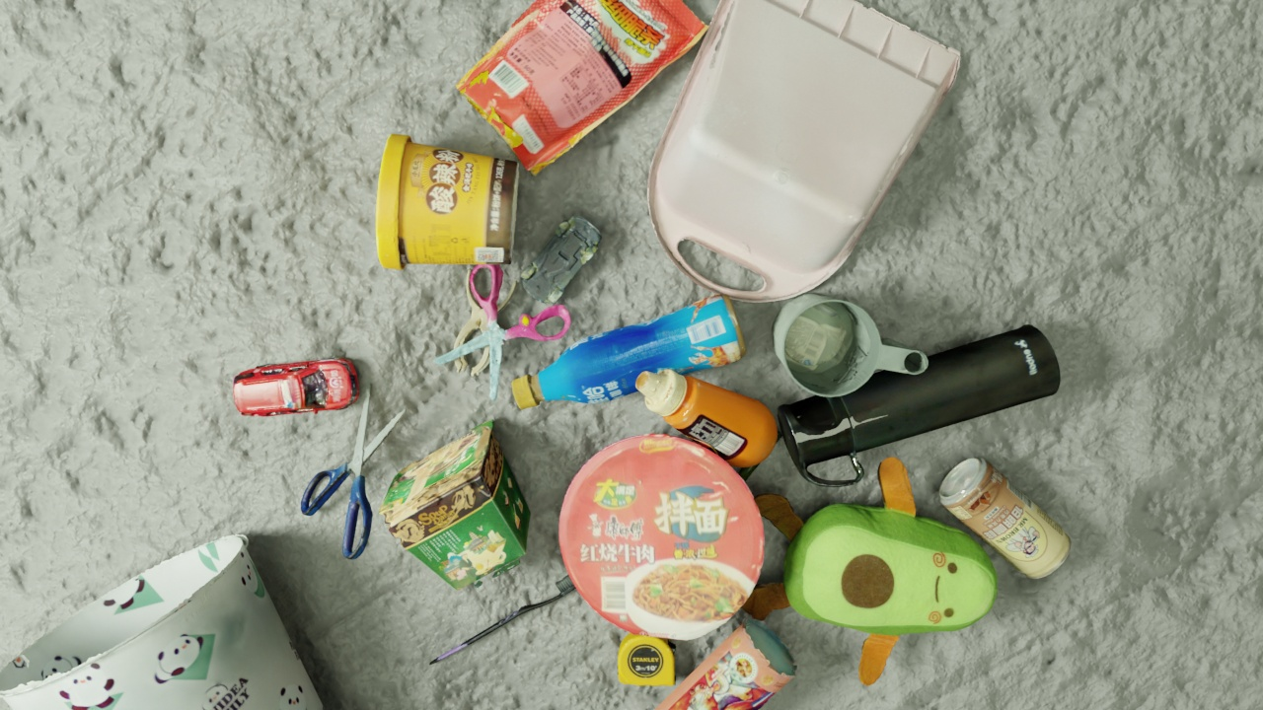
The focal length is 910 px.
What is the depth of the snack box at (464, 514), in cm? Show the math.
Edges: (439, 447), (495, 574)
Real span across the view ≈ 13.1 cm
Apparent span = √((495 − 439)² + (574 − 447)²) = 139 px
Depth = focal length × real span / apparent span = 910 × 13.1 / 139 = 85.8 cm
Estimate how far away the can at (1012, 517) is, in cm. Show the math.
Edges: (949, 471), (1060, 566)
Real span across the view ≈ 13.8 cm
Apparent span = √((1060 − 949)² + (566 − 471)²) = 146 px
Depth = focal length × real span / apparent span = 910 × 13.8 / 146 = 86.0 cm
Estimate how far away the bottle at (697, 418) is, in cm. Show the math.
Edges: (642, 372), (770, 454)
Real span across the view ≈ 13.8 cm
Apparent span = √((770 − 642)² + (454 − 372)²) = 152 px
Depth = focal length × real span / apparent span = 910 × 13.8 / 152 = 82.6 cm
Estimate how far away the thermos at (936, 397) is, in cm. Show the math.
Edges: (788, 454), (1059, 363)
Real span across the view ≈ 26.0 cm
Apparent span = √((1059 − 788)² + (454 − 363)²) = 286 px
Depth = focal length × real span / apparent span = 910 × 26.0 / 286 = 82.7 cm
